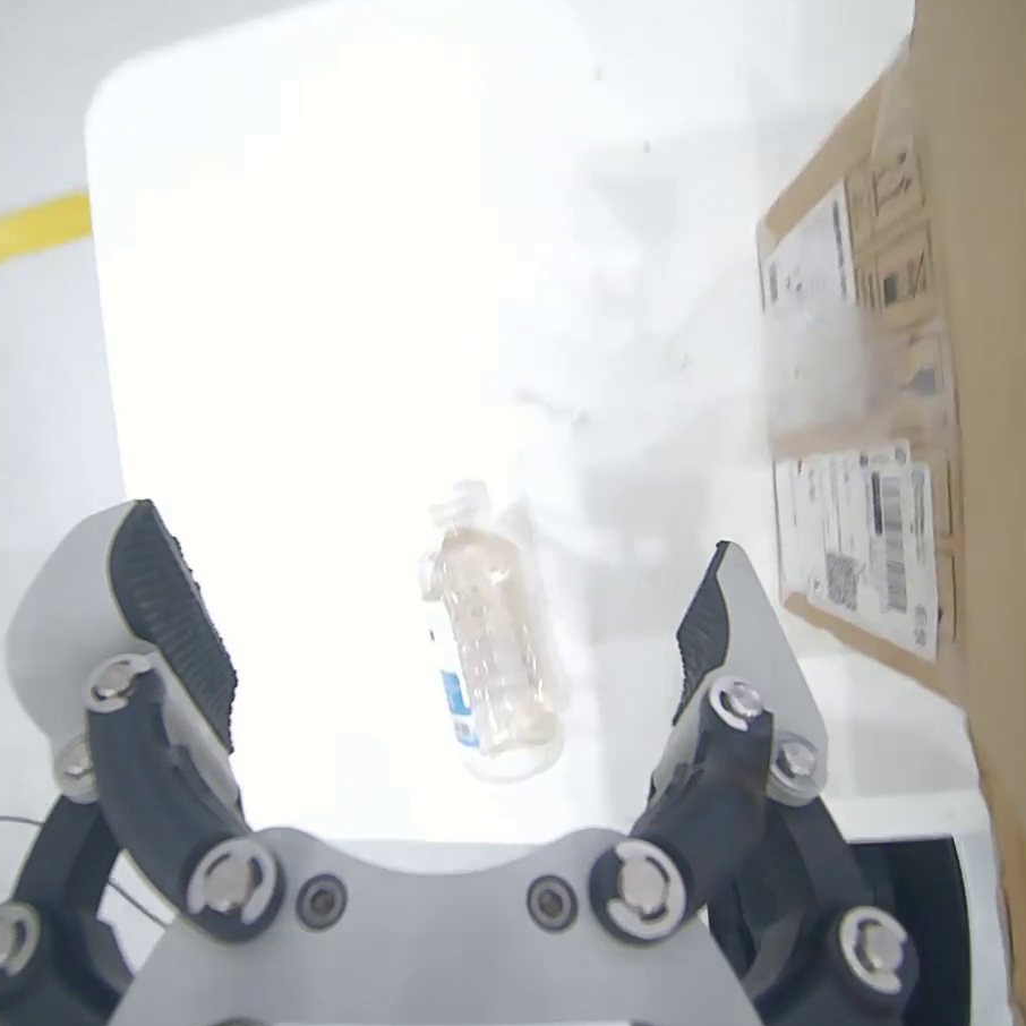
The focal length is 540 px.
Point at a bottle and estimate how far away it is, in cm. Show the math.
Position in the image: (475, 588)
Opposite edges: (451, 495), (519, 778)
Span in the image = sqrt((519 - 451)**2 + (778 - 495)**2) = 291 px
Physical span ~ 20.4 cm
Distance = focal length * physical span / span in the image = 540 * 20.4 / 291 = 37.9 cm
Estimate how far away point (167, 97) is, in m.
0.37
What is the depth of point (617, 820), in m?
0.37
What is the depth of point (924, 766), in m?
0.33
